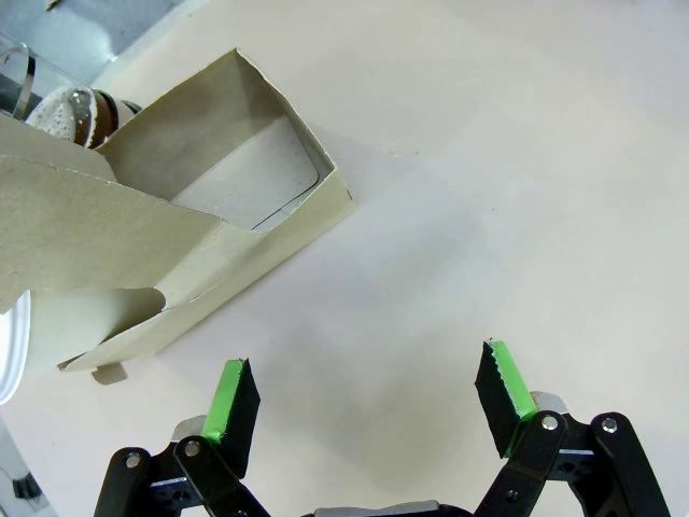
Give me the range from the camera to the surface at (273, 130). A rough figure will do.
=> I'd estimate 25 cm.
Please estimate how far the surface at (476, 348) lies from the surface at (382, 74). A rough figure will do.
=> Best guess: 19 cm.
Estimate the real-world distance between the surface at (273, 130) and the surface at (341, 455). A rough figure will do.
=> It comes to 22 cm.
Where along the depth axis is the surface at (120, 462), counting from the camera? A rough figure will do.
=> It's 8 cm away.
Please report the distance between the lens and the surface at (476, 348). A rough figure will do.
=> Roughly 23 cm from the viewpoint.
distance camera the surface at (307, 498)
A rough figure will do.
=> 23 cm.
Can you tell if the surface at (382, 74) is more than 13 cm away from the camera?
=> Yes.
What depth would a depth sensor at the camera report for the surface at (289, 435)? A rough figure will do.
=> Somewhere near 24 cm.
